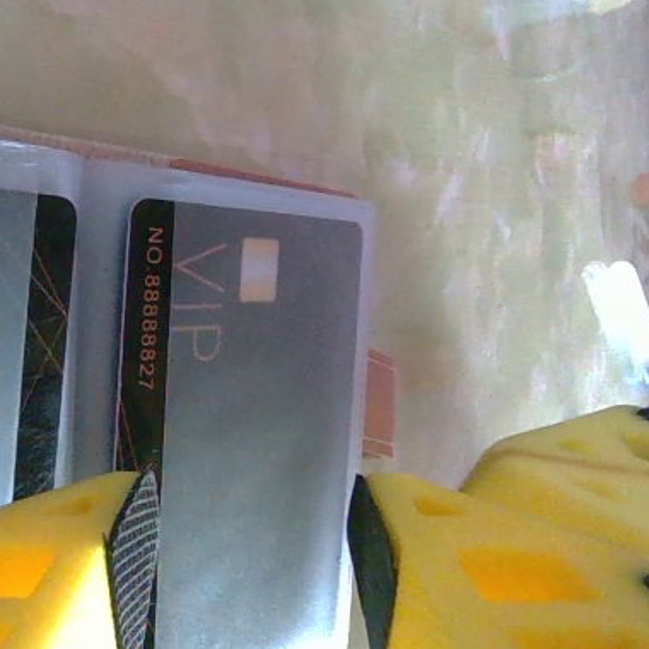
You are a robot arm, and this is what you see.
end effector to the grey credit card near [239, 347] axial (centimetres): 2.0
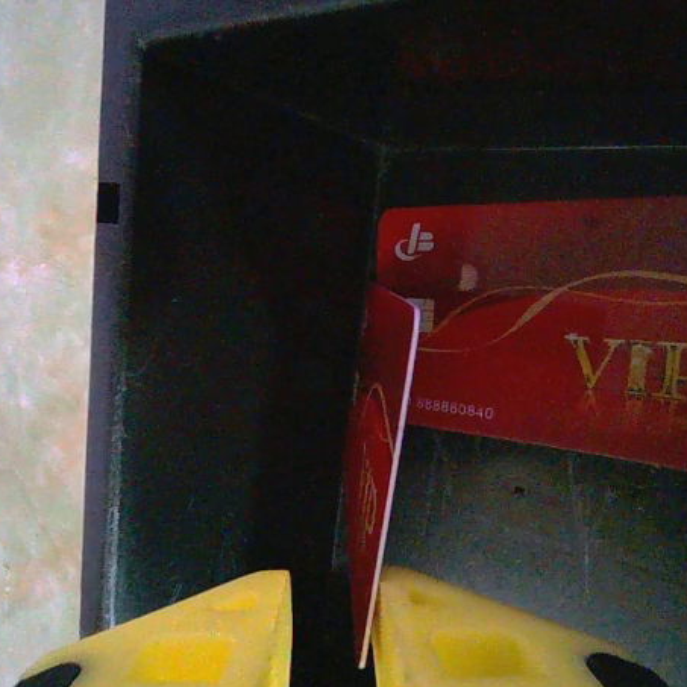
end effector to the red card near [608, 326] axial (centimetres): 4.6
